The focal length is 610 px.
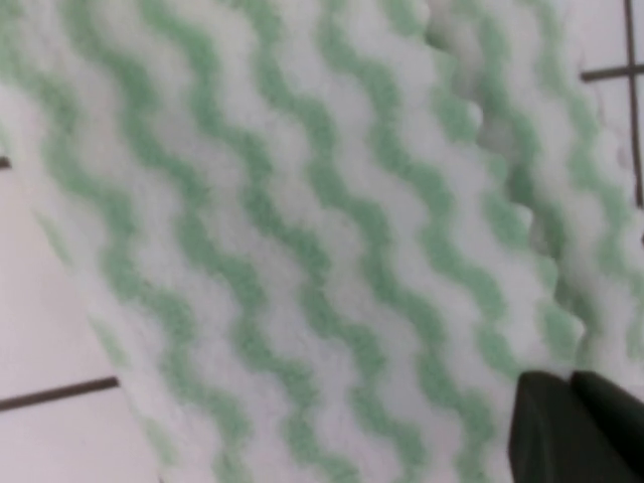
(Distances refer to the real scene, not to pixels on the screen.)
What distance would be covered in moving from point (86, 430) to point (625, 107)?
14.2 centimetres

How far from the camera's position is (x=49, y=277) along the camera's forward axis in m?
0.121

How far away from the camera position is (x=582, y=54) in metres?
0.142

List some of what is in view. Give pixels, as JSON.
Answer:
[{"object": "striped towel", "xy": [301, 231]}]

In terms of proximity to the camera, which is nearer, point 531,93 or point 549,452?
point 549,452

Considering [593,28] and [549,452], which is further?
[593,28]

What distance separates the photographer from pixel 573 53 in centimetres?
14.1

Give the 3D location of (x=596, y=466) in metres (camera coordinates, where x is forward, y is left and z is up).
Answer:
(0.085, -0.038, -0.029)

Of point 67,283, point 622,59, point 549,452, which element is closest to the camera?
point 549,452

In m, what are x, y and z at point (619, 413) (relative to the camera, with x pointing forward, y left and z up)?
(0.099, -0.048, -0.025)

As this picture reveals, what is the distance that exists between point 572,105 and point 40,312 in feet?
0.404

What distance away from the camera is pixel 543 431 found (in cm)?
9.6

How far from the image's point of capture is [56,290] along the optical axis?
0.398 feet

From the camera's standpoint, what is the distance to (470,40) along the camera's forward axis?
135mm

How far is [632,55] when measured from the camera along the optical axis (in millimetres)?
145

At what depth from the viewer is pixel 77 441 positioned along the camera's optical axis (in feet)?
0.414

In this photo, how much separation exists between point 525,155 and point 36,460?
0.124m

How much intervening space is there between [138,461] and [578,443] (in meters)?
0.087
